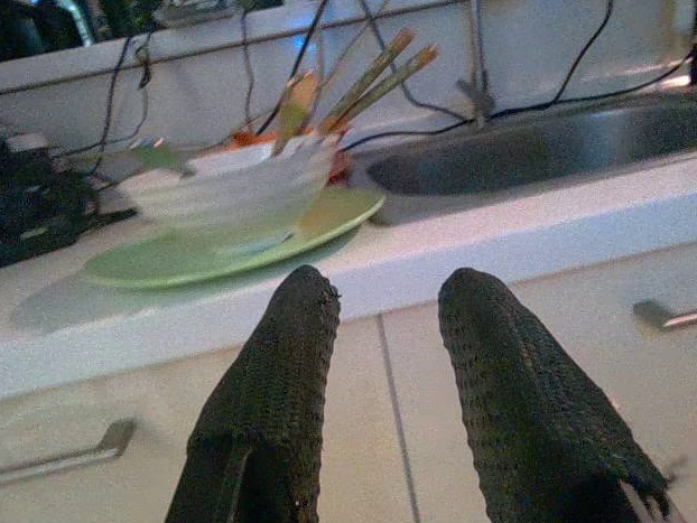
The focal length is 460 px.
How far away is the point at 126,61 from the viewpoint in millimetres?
682

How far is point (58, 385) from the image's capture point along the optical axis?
286mm

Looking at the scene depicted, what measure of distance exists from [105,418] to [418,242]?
242 mm

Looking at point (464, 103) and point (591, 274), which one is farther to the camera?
point (464, 103)

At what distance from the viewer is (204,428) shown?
0.06m

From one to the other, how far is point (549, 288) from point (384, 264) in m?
0.12

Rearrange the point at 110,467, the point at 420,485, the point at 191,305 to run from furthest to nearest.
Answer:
1. the point at 420,485
2. the point at 110,467
3. the point at 191,305

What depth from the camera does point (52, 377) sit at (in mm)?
282

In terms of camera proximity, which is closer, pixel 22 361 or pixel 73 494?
pixel 22 361

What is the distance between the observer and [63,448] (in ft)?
1.01

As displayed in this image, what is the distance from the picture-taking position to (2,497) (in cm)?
32.1

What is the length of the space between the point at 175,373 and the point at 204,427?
10.13 inches

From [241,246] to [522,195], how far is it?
218mm

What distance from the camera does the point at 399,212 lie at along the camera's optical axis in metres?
0.37

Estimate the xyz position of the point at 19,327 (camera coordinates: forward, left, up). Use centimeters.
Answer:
(30.7, 22.3, -4.5)

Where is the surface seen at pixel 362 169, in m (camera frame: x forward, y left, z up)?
(0.604, -0.019, 0.122)

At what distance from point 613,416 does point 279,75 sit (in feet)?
2.43

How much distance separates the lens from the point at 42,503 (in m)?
0.33

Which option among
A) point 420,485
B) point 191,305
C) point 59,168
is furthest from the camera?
point 59,168

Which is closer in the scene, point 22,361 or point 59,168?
point 22,361

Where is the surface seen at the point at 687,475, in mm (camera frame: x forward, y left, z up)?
(407, -308, -194)

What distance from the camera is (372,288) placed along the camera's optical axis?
290 millimetres

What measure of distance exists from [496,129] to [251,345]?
2.359 feet
